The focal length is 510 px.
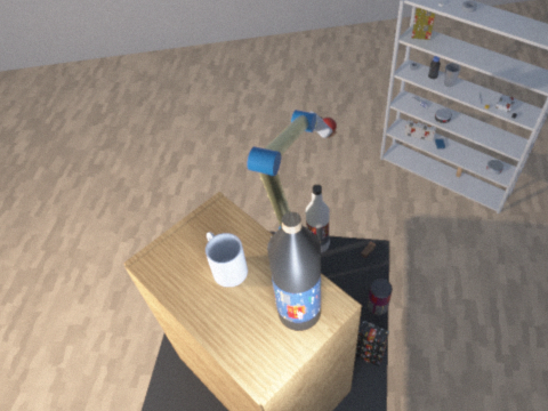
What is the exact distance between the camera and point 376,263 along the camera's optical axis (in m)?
1.687

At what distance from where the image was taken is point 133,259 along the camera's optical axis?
1.130 m

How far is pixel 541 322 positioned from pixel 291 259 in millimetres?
2063

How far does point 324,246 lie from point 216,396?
1.921 feet

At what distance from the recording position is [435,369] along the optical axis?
2277 mm

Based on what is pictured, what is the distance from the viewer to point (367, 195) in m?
2.926

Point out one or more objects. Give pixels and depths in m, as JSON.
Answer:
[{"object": "box", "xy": [371, 343], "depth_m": 1.371}, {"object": "mug", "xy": [225, 252], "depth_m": 1.091}, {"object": "can", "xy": [379, 296], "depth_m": 1.478}, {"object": "bottle", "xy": [319, 217], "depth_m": 1.578}]

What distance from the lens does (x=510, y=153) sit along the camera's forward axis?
8.140 ft

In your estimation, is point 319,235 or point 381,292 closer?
point 381,292

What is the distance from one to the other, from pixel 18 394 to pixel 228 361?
186.3 centimetres

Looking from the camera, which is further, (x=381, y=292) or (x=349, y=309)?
(x=381, y=292)

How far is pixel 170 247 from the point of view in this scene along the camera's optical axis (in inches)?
44.99

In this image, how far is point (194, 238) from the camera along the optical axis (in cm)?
115.3

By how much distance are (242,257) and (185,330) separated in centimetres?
18.7

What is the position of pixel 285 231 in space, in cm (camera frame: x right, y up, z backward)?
(1.9, -4.0, -78.1)

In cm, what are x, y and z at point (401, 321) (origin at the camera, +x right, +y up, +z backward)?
(61.9, -56.5, -243.5)

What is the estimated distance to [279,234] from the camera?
2.643ft
